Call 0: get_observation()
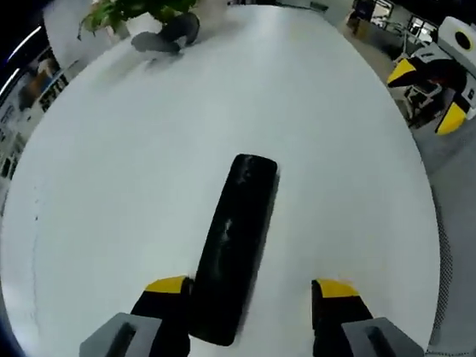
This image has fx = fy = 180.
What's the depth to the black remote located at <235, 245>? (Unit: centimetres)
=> 11.9
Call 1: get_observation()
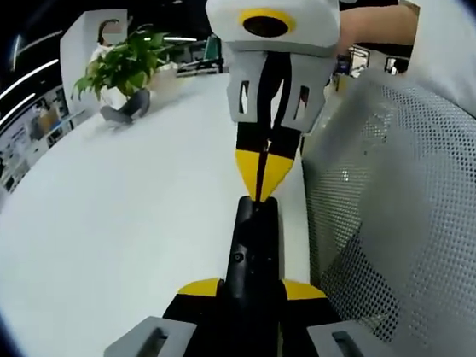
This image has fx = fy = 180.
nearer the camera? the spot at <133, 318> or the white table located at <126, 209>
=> spot at <133, 318>
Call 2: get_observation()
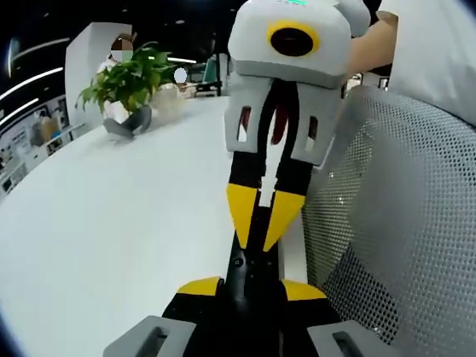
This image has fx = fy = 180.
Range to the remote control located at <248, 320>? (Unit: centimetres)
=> 7.9
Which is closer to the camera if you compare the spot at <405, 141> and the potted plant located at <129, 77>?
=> spot at <405, 141>
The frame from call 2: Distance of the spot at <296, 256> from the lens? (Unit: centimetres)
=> 13.9
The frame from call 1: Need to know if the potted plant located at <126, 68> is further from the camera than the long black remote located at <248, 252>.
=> yes
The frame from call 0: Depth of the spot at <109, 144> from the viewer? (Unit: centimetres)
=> 19.7
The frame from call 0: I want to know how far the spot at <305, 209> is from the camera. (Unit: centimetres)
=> 14.2
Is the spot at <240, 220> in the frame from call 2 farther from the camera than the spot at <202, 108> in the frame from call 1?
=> no
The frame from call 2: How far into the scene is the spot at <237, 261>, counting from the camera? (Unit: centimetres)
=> 12.8
